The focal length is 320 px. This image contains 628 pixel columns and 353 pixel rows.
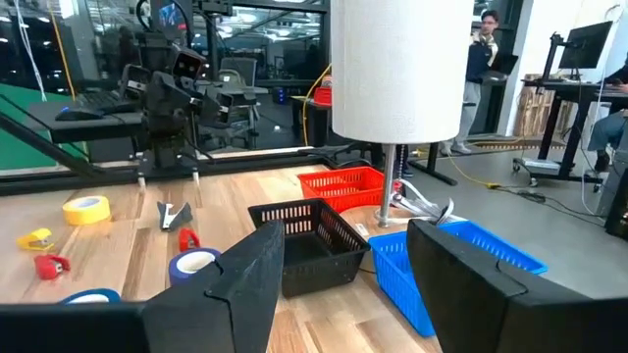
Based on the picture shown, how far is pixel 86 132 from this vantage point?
970mm

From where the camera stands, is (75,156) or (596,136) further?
(596,136)

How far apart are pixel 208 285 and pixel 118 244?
0.468 metres

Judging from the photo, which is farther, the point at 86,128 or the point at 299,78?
the point at 299,78

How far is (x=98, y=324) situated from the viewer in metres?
0.036

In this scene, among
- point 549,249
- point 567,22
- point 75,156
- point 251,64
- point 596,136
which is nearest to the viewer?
point 75,156

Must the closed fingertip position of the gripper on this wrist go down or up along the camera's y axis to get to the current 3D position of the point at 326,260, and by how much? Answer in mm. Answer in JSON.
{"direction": "down", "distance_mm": 66}

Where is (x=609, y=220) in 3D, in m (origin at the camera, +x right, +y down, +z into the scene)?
(1.891, 0.279, 2.056)

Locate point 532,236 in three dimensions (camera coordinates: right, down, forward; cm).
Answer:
(134.2, 37.6, 199.6)

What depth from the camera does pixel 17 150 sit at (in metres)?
2.129

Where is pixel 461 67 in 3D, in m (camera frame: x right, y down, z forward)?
(0.147, -0.115, 0.329)

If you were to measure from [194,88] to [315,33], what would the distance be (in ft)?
11.313

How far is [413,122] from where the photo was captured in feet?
1.058

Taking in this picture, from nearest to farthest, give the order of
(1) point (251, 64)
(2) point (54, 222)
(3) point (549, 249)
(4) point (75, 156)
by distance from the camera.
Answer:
(2) point (54, 222) < (4) point (75, 156) < (3) point (549, 249) < (1) point (251, 64)

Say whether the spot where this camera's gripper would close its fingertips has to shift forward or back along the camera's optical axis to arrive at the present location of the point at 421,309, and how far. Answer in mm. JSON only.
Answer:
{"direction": "forward", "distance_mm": 178}

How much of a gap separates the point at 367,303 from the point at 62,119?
1096 mm

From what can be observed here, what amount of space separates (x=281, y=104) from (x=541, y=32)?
3.129 m

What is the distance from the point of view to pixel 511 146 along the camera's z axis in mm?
3998

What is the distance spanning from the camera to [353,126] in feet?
1.140

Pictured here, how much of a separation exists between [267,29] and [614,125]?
3290mm

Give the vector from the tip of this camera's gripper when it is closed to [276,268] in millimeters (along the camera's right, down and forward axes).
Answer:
(-23, 8, -17)

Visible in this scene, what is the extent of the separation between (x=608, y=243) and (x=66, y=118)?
109.35 inches

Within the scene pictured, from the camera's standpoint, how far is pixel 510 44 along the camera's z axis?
12.501ft

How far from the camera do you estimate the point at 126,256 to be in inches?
16.41

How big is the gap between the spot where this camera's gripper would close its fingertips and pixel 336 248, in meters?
0.314

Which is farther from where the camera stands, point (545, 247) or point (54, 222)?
point (545, 247)

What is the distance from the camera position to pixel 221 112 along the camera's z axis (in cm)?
58.0
